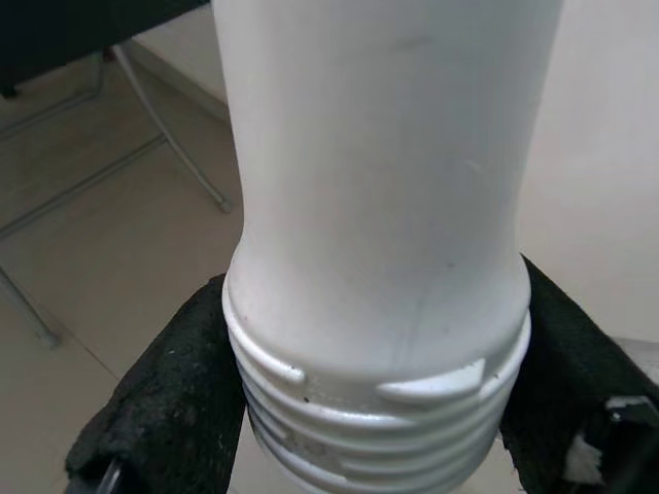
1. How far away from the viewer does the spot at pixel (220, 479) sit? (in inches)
2.7 inches
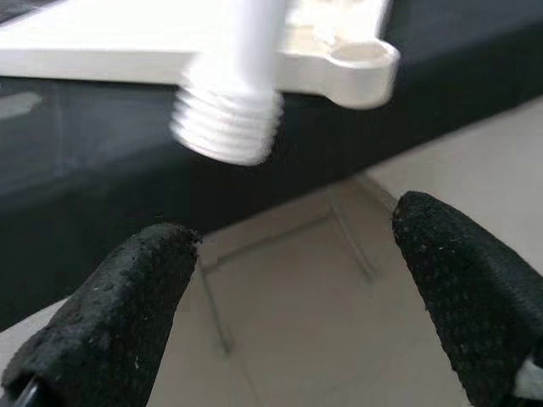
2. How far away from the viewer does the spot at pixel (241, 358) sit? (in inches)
33.6 inches
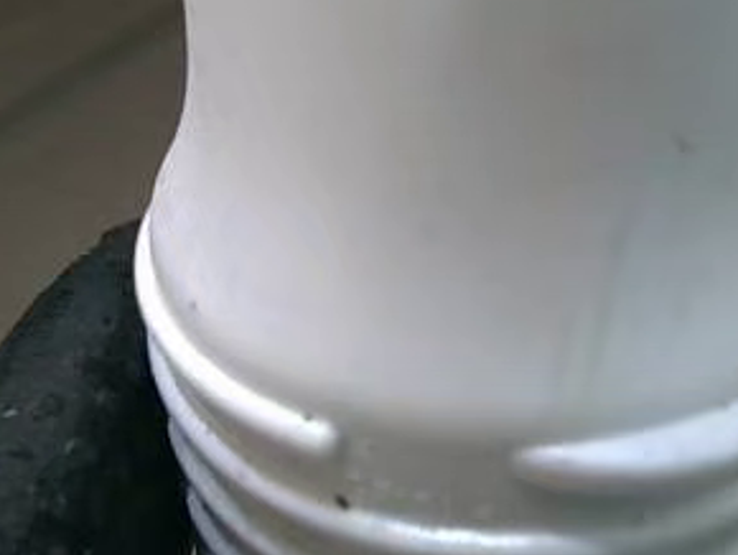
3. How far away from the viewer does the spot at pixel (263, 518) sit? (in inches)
2.6 inches
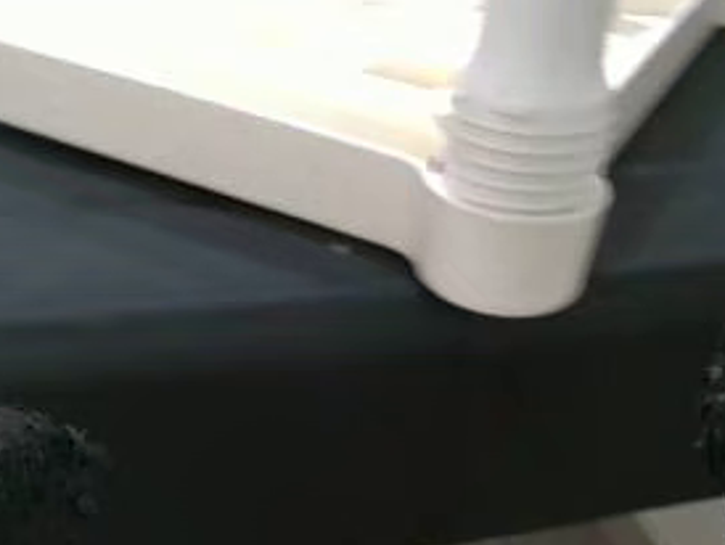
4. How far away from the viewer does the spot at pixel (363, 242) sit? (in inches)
14.4 inches
